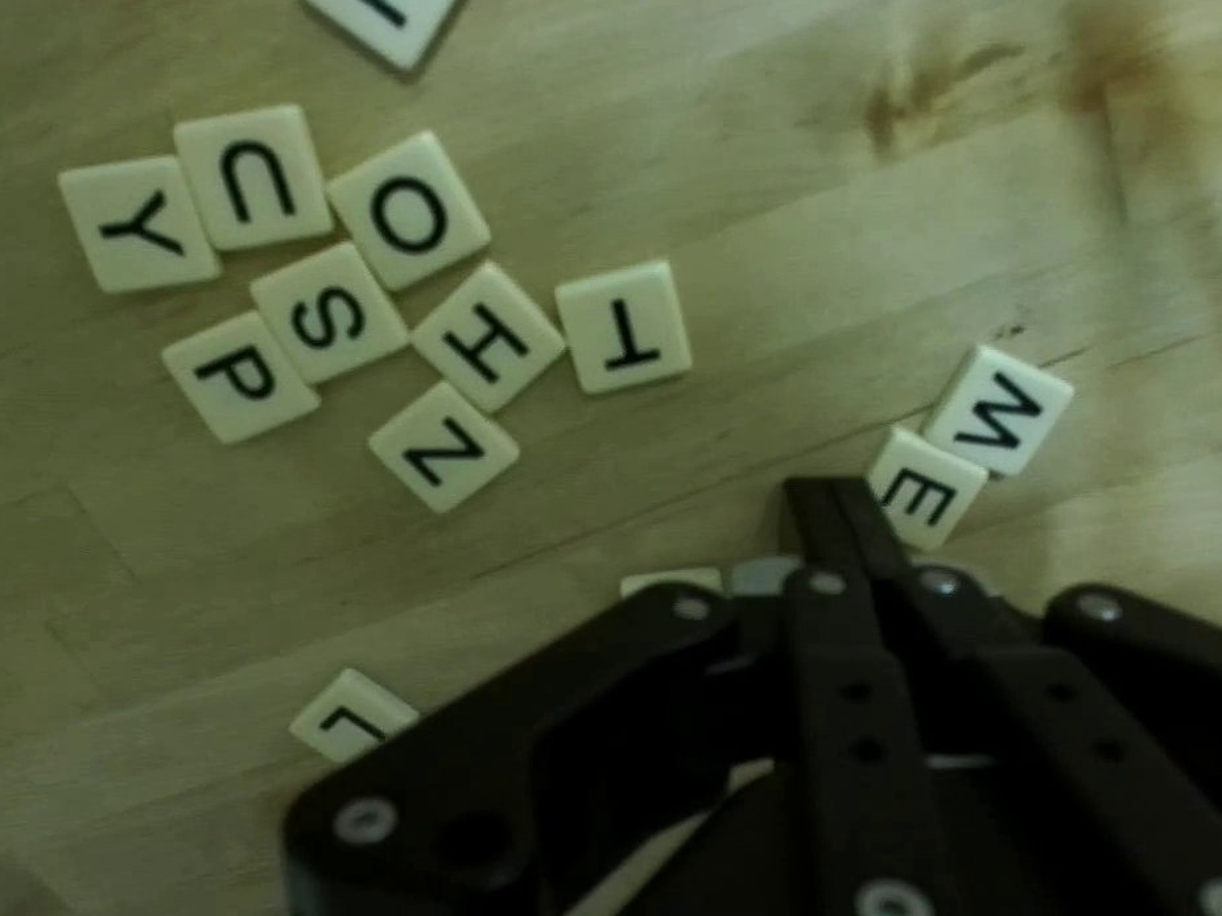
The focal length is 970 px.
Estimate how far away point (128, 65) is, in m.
0.14
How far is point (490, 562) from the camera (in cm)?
17.8
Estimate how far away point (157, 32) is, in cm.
13.7
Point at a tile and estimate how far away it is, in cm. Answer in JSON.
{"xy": [148, 251], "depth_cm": 14.7}
